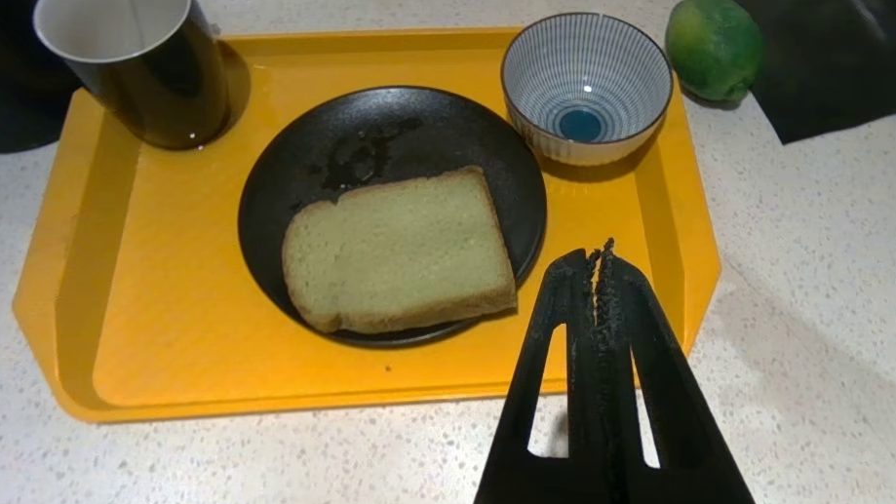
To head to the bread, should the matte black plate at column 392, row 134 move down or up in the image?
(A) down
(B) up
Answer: (A)
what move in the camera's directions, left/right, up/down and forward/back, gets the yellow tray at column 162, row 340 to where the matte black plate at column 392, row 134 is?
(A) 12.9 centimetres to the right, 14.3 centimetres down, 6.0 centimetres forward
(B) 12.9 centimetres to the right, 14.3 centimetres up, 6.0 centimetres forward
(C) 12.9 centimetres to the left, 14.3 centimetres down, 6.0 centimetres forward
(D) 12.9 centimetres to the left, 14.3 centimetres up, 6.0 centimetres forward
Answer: (B)
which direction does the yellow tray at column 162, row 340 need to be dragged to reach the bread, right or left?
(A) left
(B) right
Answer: (B)
